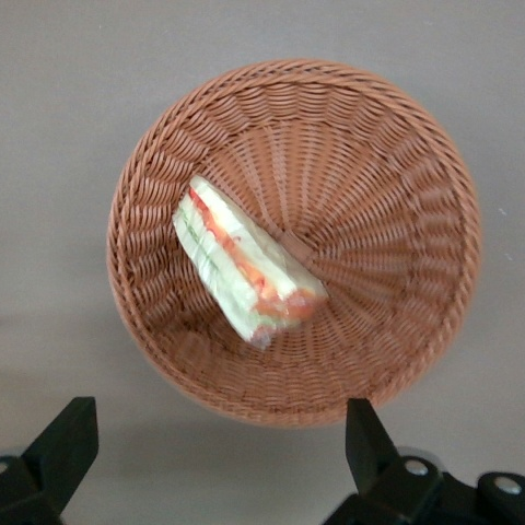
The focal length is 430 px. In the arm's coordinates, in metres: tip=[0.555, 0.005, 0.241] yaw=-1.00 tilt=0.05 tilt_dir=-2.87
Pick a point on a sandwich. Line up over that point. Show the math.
Sandwich: at (244, 264)
Spot straight below the gripper: (239, 313)
Gap right in the image ≈ 0.003 m
Gap up in the image ≈ 0.027 m
Image right, in the arm's axes = (cos(yaw), sin(yaw)) = (cos(-1.00), sin(-1.00)) = (0.540, -0.841)
Image up, in the arm's axes = (-sin(yaw), cos(yaw)) = (0.841, 0.540)
Move = gap right · image right + gap up · image up = 0.003 · (0.540, -0.841) + 0.027 · (0.841, 0.540) = (0.024, 0.012) m
Goal = tip + move = (0.555, 0.005) + (0.024, 0.012) = (0.579, 0.017) m
Distance to move = √(0.024² + 0.012²) = 0.027 m
Lined up before moving (within 0.02 m)? 0.027 ≥ 0.02, so no
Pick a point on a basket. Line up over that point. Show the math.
Basket: at (395, 142)
Spot straight below the gripper: (239, 313)
Gap right in the image ≈ 0.120 m
Gap up in the image ≈ 0.109 m
Image right, in the arm's axes = (cos(yaw), sin(yaw)) = (cos(-1.00), sin(-1.00)) = (0.540, -0.841)
Image up, in the arm's axes = (-sin(yaw), cos(yaw)) = (0.841, 0.540)
Move = gap right · image right + gap up · image up = 0.120 · (0.540, -0.841) + 0.109 · (0.841, 0.540) = (0.156, -0.042) m
Goal = tip + move = (0.555, 0.005) + (0.156, -0.042) = (0.711, -0.037) m
Distance to move = √(0.156² + (-0.042)²) = 0.162 m
Lined up before moving (within 0.02 m)? 0.162 ≥ 0.02, so no
